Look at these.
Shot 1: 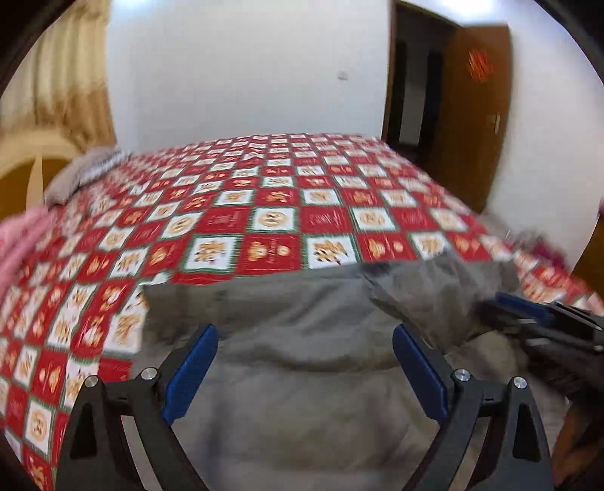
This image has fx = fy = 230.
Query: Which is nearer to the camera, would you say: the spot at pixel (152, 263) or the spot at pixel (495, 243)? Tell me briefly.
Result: Closer: the spot at pixel (152, 263)
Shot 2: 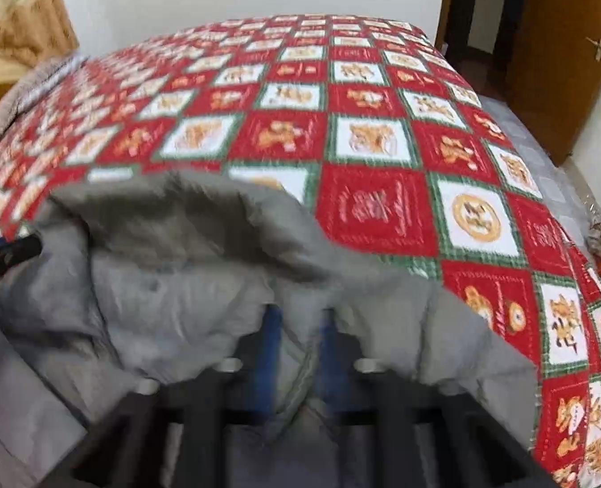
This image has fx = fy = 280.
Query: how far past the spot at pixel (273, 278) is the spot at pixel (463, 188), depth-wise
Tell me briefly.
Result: About 6 cm further away.
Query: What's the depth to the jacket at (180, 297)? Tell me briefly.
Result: Approximately 16 cm.
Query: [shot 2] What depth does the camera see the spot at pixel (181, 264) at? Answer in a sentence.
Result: I'd estimate 17 cm.
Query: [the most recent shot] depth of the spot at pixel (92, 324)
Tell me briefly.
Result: About 14 cm.
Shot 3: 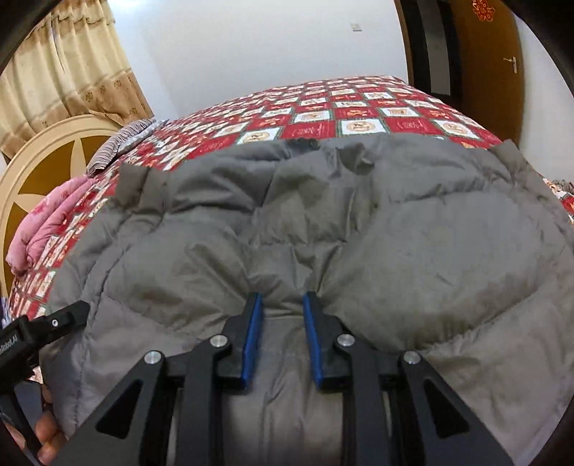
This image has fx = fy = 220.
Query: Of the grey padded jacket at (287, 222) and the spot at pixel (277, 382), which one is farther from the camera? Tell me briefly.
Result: The grey padded jacket at (287, 222), by depth.
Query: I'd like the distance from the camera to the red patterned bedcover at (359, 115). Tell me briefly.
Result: 36 cm, roughly.
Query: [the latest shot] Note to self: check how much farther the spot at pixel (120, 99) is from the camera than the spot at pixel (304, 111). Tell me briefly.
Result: By about 66 cm.
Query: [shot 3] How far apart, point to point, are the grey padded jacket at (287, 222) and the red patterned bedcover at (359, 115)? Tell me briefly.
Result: Approximately 35 cm.
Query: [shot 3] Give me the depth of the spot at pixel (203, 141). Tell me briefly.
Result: Somewhere near 45 cm.
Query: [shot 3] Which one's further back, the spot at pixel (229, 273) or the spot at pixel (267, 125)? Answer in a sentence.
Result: The spot at pixel (267, 125) is further away.
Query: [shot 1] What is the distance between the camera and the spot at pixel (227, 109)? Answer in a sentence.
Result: The camera is 162 cm from the spot at pixel (227, 109).
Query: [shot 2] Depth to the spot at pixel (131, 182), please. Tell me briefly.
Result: Around 16 cm.
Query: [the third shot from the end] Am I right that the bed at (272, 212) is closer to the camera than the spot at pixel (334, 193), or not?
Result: yes
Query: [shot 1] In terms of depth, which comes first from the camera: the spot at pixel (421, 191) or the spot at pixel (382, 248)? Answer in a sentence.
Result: The spot at pixel (382, 248) is closer to the camera.
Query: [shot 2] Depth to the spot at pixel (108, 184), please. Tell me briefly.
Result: Roughly 16 cm.
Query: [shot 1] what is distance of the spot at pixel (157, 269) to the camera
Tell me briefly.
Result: 33 cm or so.
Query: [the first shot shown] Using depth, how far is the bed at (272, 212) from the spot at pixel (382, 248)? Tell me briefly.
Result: Estimated: 23 cm.
